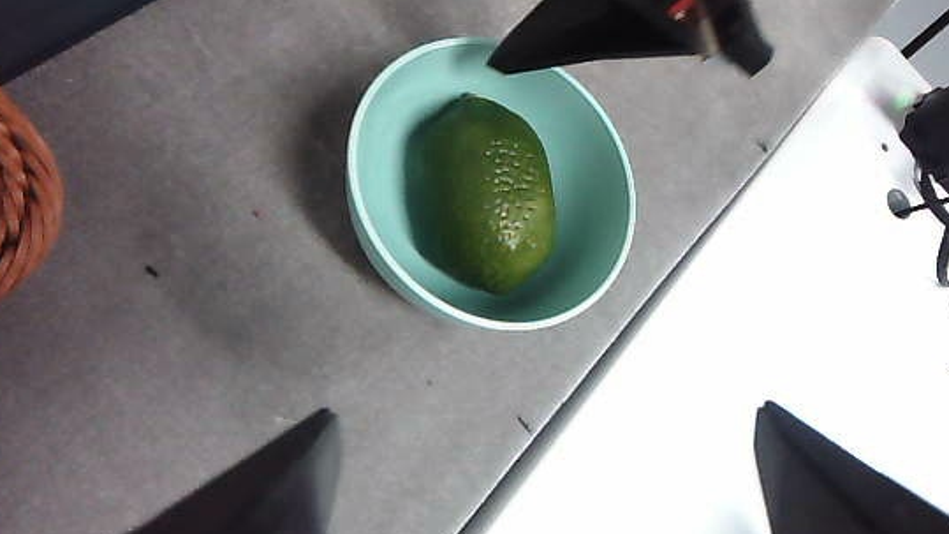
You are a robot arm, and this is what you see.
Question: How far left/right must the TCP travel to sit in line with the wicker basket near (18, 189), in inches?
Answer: left: 6.1in

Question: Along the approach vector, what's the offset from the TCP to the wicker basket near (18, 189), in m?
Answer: around 0.116m

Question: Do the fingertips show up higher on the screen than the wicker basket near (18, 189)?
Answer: no

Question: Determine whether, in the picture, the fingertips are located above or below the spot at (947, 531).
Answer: above

